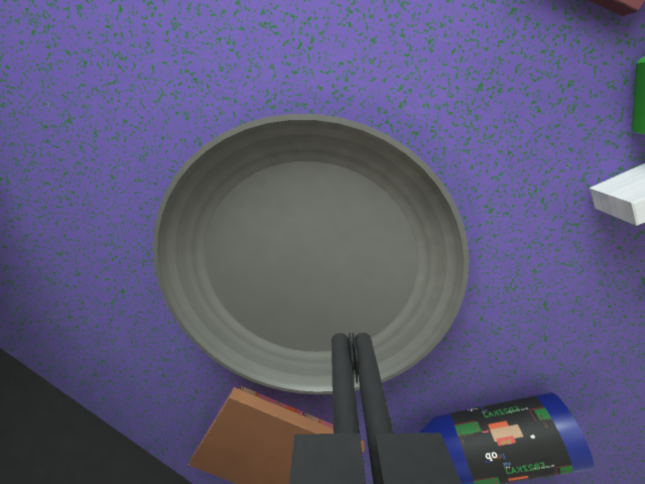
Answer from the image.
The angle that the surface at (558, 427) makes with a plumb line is 28 degrees.
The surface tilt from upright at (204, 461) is 80 degrees.
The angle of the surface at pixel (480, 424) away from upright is 1 degree.
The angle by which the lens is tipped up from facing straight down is 24 degrees.
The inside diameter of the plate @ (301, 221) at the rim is 22.1 centimeters.
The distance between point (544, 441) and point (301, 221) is 25.5 centimeters.
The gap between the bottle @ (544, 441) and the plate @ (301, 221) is 7.1 centimeters.
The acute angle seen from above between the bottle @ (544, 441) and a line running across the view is 22 degrees.
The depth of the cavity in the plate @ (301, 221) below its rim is 1.9 centimeters.
